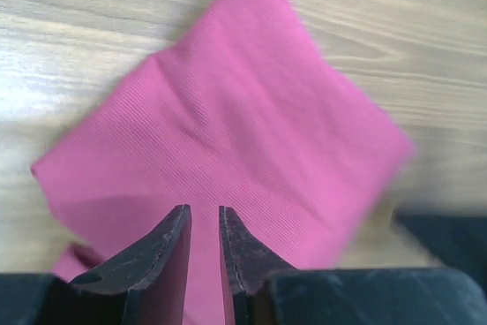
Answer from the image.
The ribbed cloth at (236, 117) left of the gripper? no
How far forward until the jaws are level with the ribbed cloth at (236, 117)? Around 65mm forward.
